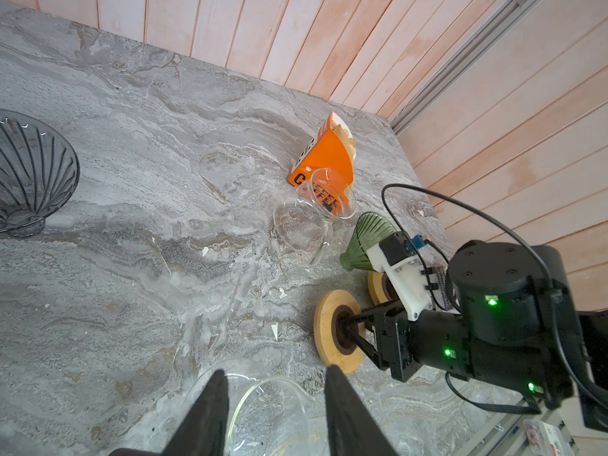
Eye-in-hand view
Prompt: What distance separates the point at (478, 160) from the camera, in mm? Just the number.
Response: 707

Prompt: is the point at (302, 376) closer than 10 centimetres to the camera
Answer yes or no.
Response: no

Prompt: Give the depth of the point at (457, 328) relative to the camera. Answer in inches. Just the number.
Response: 10.8

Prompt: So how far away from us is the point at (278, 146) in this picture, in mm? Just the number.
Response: 493

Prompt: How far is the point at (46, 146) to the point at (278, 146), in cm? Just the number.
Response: 34.7

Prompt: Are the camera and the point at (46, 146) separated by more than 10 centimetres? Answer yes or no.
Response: yes

